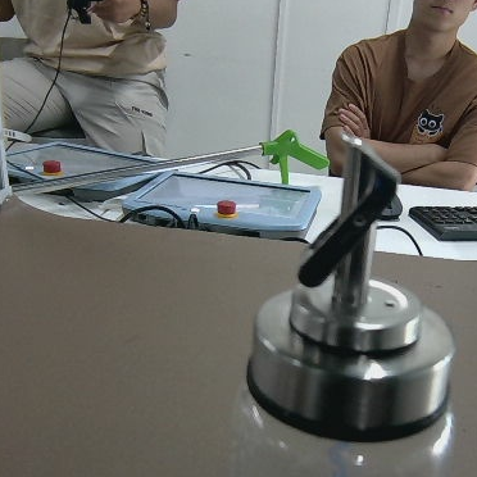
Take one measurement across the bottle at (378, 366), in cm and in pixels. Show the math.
True size: about 5.0 cm
Edge pixels: (249, 363), (449, 369)
Size in pixels = sqrt((449 - 249)^2 + (369 - 363)^2) = 200 px
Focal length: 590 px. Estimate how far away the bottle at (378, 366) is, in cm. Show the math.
Depth = focal length * true size / size in pixels = 590 * 5.0 / 200 = 14.8 cm
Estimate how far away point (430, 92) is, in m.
1.49
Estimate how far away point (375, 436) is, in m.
0.14
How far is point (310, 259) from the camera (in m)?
0.14
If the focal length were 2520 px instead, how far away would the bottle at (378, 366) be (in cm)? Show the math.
Depth = focal length * true size / size in pixels = 2520 * 5.0 / 200 = 63.0 cm
